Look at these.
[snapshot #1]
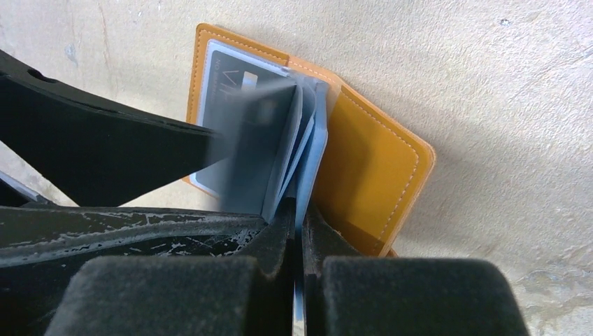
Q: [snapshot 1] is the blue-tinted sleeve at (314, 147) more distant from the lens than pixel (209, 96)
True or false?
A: False
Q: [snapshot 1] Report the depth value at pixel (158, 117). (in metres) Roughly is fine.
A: 0.14
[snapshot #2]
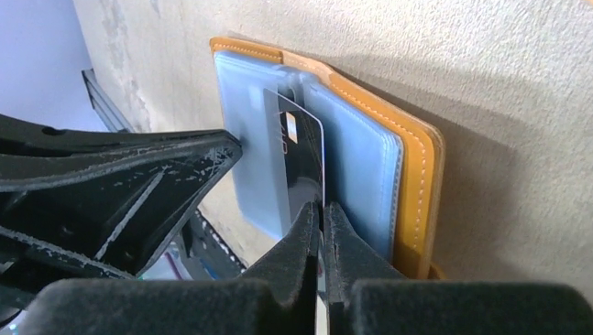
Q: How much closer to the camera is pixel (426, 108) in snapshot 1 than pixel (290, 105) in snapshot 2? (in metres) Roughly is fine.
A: 0.02
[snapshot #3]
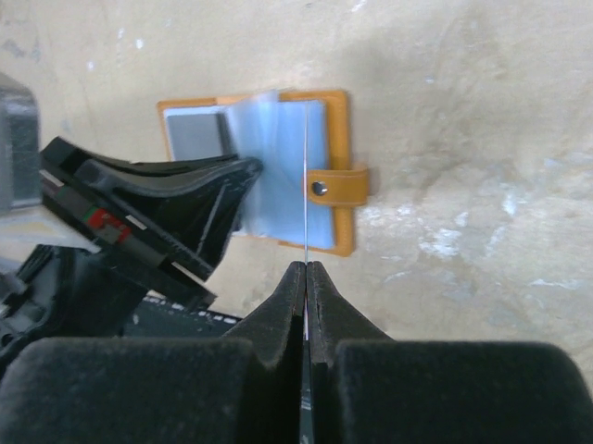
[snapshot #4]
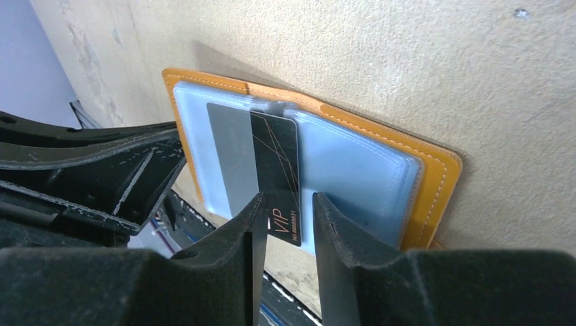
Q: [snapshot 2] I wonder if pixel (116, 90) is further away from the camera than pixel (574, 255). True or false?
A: True
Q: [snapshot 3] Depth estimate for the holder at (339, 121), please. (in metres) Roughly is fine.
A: 0.23
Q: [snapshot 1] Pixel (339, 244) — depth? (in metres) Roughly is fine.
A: 0.09
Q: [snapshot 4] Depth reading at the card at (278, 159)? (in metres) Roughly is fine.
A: 0.15
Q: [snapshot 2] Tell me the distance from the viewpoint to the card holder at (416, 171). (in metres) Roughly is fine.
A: 0.11
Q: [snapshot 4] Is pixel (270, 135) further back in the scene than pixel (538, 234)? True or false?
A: True
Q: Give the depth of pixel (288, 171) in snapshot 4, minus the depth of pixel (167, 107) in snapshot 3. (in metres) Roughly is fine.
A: -0.16
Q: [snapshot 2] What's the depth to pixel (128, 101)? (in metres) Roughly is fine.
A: 0.47
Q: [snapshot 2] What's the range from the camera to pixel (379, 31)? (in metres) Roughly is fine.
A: 0.12
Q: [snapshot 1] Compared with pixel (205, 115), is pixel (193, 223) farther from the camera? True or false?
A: False
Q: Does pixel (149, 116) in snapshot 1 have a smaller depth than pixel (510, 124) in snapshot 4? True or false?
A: False
